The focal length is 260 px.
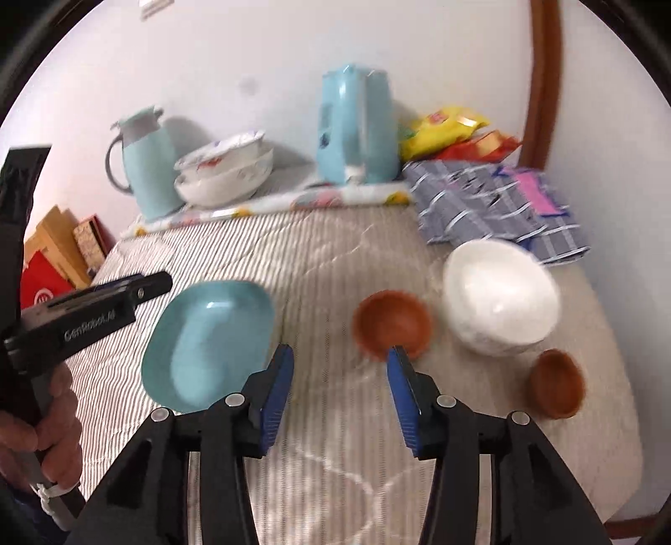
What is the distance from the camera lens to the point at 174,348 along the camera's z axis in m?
0.23

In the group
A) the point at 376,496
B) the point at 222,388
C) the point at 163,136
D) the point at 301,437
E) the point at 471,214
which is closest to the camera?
the point at 376,496

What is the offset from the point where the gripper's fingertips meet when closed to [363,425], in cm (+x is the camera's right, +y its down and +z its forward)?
(1.8, 8.0, 6.2)

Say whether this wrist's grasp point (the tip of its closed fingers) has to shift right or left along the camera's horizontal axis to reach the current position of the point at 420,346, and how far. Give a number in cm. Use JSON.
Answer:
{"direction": "right", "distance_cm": 6.6}

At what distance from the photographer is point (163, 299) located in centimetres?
30.1

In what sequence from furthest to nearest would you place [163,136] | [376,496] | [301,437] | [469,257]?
[163,136], [469,257], [301,437], [376,496]

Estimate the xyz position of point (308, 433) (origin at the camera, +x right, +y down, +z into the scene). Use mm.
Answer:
(-27, 123, 190)

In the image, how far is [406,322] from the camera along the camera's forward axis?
0.782ft

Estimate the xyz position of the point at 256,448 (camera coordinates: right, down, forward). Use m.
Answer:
(-0.025, 0.048, 0.062)

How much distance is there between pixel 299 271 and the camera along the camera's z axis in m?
0.31

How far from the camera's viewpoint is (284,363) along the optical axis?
101mm

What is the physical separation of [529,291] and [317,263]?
0.25 metres

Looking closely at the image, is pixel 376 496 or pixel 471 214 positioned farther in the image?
pixel 471 214

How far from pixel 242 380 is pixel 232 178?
30.0cm

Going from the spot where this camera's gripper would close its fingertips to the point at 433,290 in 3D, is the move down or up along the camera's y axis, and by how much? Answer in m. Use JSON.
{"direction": "up", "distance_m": 0.031}

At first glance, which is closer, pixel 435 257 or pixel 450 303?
pixel 450 303

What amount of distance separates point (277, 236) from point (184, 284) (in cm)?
15.3

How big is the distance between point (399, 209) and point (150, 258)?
0.43 metres

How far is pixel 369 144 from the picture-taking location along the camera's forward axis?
0.35 m

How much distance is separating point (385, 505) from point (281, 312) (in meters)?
0.21

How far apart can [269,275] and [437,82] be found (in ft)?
1.62

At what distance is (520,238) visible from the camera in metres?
0.28

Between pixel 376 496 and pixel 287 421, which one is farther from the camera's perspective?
pixel 287 421

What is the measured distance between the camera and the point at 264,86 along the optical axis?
38.1 centimetres

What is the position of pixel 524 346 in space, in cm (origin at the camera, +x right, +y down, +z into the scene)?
(14.6, 4.8, 16.2)

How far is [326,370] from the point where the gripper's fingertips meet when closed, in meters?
0.11

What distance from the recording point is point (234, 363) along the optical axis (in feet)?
0.74
